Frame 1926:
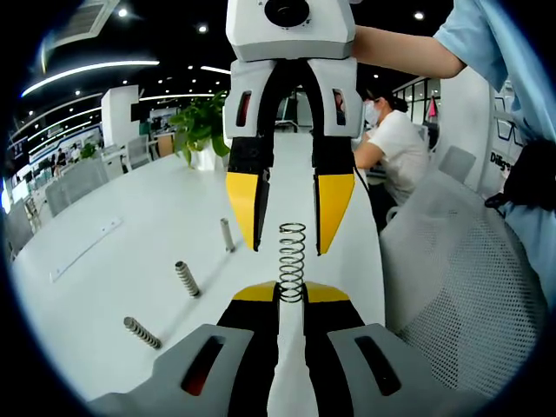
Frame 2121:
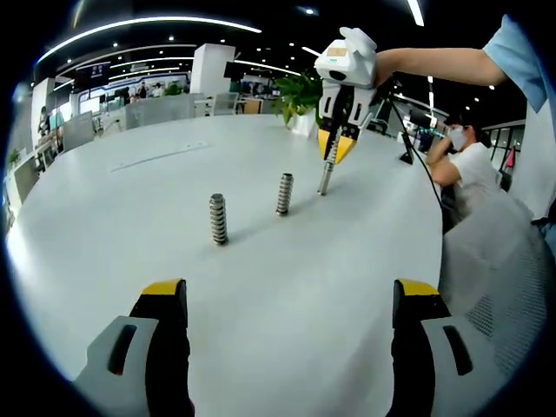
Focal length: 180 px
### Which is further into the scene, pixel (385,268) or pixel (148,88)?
pixel (148,88)

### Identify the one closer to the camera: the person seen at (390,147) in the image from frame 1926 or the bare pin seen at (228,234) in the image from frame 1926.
bare pin

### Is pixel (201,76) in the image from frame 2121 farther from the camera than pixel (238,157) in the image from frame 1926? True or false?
true

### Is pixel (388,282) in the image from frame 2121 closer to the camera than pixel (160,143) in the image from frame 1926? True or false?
true

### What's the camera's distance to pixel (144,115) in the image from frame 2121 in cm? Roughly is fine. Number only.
70

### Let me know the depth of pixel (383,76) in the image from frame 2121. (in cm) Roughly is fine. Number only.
19

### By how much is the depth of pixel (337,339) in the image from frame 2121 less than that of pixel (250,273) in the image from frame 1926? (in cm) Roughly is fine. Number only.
13

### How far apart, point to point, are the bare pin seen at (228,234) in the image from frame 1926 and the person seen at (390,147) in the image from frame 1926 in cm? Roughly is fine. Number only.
74

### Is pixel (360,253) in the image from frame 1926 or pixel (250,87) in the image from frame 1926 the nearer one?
pixel (250,87) in the image from frame 1926

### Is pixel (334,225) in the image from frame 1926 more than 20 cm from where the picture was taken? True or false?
false

